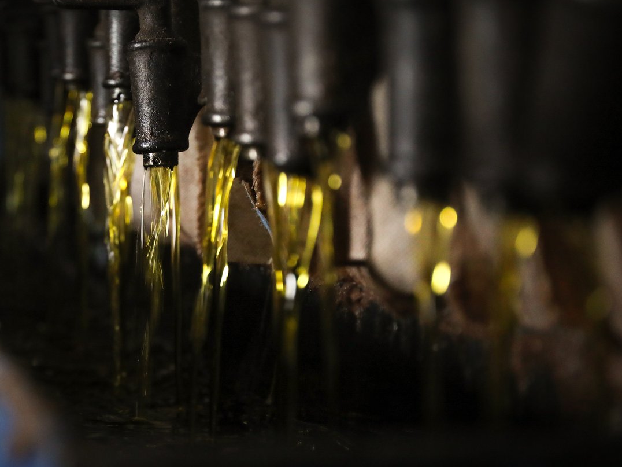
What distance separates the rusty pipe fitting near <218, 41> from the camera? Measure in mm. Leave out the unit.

802

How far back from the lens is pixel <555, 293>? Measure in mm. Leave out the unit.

763

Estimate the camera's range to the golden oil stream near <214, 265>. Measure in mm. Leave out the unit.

969

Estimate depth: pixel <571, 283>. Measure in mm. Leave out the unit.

760

